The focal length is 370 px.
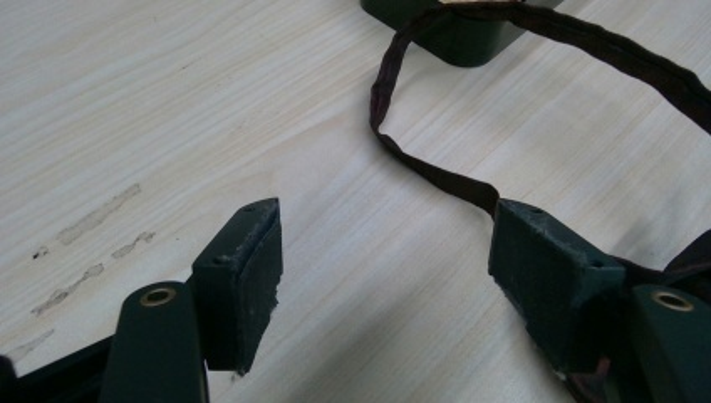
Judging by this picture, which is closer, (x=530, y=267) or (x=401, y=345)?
(x=530, y=267)

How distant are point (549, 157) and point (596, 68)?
0.072m

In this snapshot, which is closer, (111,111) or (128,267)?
(128,267)

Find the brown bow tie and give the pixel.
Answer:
(436, 172)

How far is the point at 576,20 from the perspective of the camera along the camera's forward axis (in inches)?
6.12

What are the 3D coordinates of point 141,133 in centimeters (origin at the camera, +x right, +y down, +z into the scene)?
(-10.8, -3.4, 18.2)

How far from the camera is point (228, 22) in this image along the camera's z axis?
222mm

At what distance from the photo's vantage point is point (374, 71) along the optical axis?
0.659 feet

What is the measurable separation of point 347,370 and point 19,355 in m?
0.122

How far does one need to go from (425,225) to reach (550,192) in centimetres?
6.1

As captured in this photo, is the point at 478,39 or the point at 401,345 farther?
the point at 478,39

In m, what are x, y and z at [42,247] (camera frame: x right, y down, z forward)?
(-0.134, 0.020, 0.154)

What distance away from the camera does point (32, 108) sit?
191mm

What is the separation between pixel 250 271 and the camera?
74 millimetres

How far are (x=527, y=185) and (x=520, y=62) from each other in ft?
0.264

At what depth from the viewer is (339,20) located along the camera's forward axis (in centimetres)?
22.1

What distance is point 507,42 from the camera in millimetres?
203

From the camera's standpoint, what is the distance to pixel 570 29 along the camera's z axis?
6.13 inches
